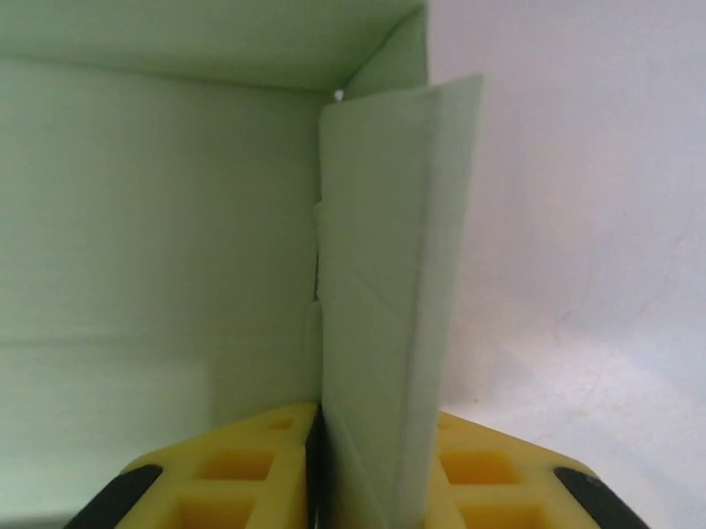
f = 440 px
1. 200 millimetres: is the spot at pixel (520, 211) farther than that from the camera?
No
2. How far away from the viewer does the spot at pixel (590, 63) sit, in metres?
~0.084 metres
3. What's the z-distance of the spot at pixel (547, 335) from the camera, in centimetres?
~9.9 centimetres
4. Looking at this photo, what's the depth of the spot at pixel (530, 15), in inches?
~3.1 inches
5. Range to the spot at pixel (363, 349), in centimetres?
~6.6 centimetres
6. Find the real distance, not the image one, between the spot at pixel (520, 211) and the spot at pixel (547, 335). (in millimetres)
~31 millimetres
